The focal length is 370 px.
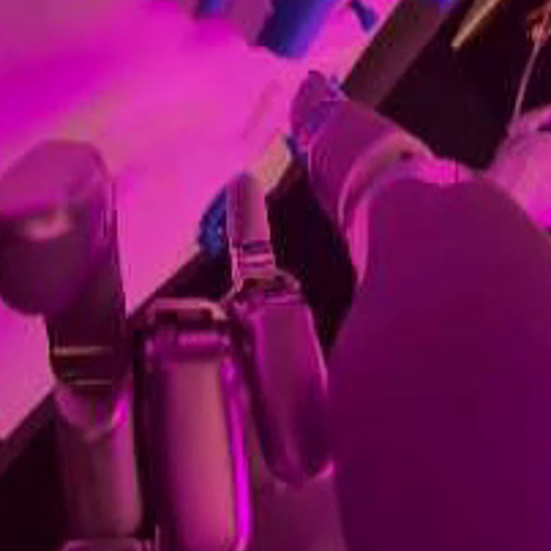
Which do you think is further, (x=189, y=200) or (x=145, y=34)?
(x=189, y=200)

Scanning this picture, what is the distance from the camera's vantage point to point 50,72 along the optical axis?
0.095 metres

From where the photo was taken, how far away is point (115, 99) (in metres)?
0.129

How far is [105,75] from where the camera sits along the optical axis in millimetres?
115

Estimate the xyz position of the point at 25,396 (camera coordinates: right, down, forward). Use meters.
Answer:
(-0.187, 0.071, 0.239)

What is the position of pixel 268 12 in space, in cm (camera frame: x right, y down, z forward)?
(-0.5, -8.3, 13.3)

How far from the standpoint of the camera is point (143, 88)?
5.41 inches

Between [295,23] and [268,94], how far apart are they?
0.356 ft

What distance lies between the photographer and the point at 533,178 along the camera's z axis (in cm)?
31.4

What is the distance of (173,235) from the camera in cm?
29.6

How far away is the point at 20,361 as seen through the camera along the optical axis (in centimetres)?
19.5

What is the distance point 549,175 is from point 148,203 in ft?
1.242

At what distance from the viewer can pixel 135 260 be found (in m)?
0.259

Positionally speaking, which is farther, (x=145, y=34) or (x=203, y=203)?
(x=203, y=203)

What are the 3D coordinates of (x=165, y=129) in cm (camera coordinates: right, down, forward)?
(-5.5, -5.6, 17.2)

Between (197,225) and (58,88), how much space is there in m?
0.227

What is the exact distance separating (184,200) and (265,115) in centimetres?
7.8

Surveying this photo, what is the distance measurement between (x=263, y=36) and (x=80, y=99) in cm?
7.5

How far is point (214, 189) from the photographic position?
0.298m
